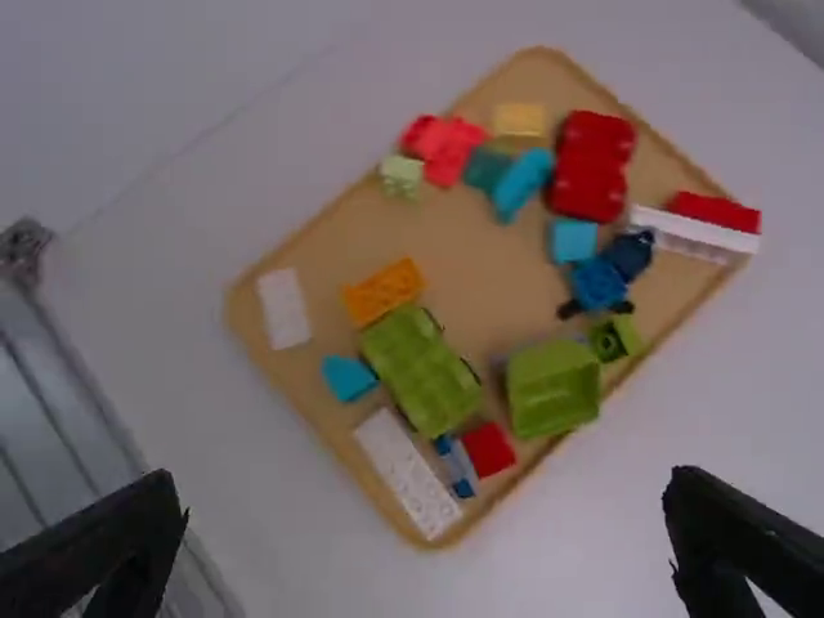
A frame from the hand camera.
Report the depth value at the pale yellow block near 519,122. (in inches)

Roughly 16.9 in from the viewpoint.

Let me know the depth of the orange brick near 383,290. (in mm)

Roughly 391 mm from the viewpoint.

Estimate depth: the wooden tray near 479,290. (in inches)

About 16.2 in.

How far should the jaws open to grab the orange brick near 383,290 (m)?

That'd be about 0.032 m.

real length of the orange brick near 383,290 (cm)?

It measures roughly 6.4 cm.

